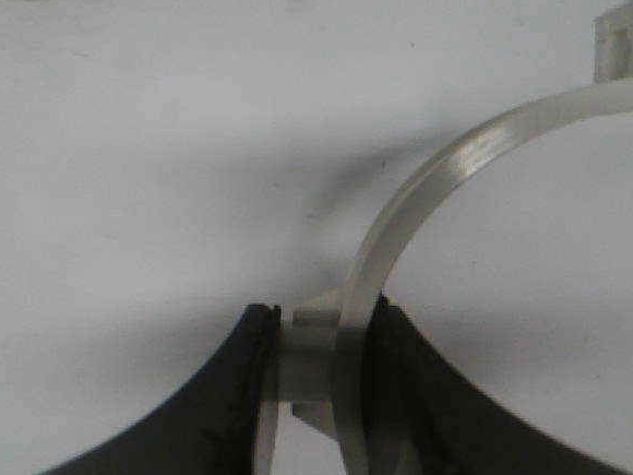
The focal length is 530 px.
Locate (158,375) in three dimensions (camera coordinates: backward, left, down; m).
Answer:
(-0.200, 0.058, 0.050)

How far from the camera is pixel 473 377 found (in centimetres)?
20.7

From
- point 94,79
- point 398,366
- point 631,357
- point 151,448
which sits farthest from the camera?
point 631,357

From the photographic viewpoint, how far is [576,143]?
0.210 metres

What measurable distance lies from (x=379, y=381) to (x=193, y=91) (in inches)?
5.32

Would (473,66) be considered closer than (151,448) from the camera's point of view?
No

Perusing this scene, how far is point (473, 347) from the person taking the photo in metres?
0.207

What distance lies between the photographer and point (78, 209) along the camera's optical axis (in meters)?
0.194

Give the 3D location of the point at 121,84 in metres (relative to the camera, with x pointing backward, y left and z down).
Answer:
(-0.193, 0.070, -0.055)

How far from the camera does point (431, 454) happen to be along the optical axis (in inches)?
2.77

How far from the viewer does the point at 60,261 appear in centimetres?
19.5

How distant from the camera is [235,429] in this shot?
0.234 ft

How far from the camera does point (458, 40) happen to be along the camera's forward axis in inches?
8.02

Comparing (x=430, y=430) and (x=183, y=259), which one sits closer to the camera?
(x=430, y=430)

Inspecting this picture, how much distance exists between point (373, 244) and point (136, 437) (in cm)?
6.0

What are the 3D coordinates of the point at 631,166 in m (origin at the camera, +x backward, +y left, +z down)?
(-0.212, -0.125, -0.028)

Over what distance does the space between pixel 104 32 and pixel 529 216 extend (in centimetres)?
17.3

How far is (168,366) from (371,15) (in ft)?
0.496

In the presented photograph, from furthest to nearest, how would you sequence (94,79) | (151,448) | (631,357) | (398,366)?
(631,357), (94,79), (398,366), (151,448)

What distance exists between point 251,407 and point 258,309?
36 mm

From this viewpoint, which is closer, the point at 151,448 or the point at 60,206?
the point at 151,448

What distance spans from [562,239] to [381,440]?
0.143 m

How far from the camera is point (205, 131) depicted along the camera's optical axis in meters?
0.197
